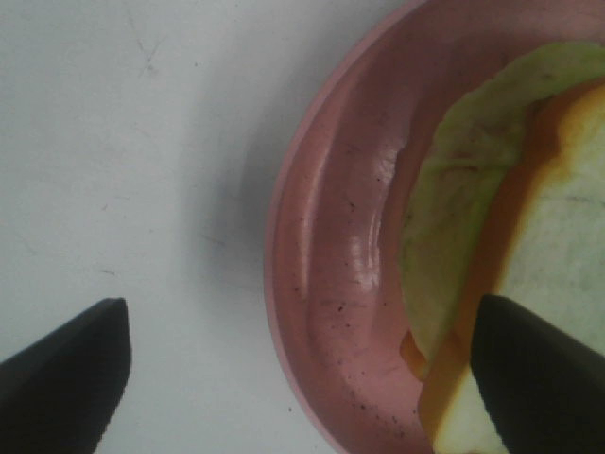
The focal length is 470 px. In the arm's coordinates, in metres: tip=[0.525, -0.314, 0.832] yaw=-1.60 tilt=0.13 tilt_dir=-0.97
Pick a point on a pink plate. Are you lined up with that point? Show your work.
Pink plate: pixel (332, 283)
Going straight down, the gripper lands at: (281, 240)
Gap right in the image ≈ 0.022 m
Gap up in the image ≈ -0.020 m
Image right, in the arm's axes = (cos(yaw), sin(yaw)) = (cos(-1.60), sin(-1.60)) = (-0.029, -1.000)
Image up, in the arm's axes = (-sin(yaw), cos(yaw)) = (1.000, -0.029)
Move = gap right · image right + gap up · image up = 0.022 · (-0.029, -1.000) + (-0.020) · (1.000, -0.029) = (-0.021, -0.021) m
Target = tip + move = (0.525, -0.314) + (-0.021, -0.021) = (0.504, -0.335) m
Length of the move = √((-0.021)² + (-0.021)²) = 0.030 m
Lined up (within 0.02 m)? 0.030 ≥ 0.02, so no
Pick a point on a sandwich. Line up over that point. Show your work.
Sandwich: pixel (568, 237)
Going straight down, the gripper lands at: (281, 240)
Gap right in the image ≈ 0.084 m
Gap up in the image ≈ 0.015 m
Image right, in the arm's axes = (cos(yaw), sin(yaw)) = (cos(-1.60), sin(-1.60)) = (-0.029, -1.000)
Image up, in the arm's axes = (-sin(yaw), cos(yaw)) = (1.000, -0.029)
Move = gap right · image right + gap up · image up = 0.084 · (-0.029, -1.000) + 0.015 · (1.000, -0.029) = (0.013, -0.084) m
Target = tip + move = (0.525, -0.314) + (0.013, -0.084) = (0.538, -0.398) m
Length of the move = √(0.013² + (-0.084)²) = 0.085 m
Lined up already (within 0.02 m)? 0.085 ≥ 0.02, so no
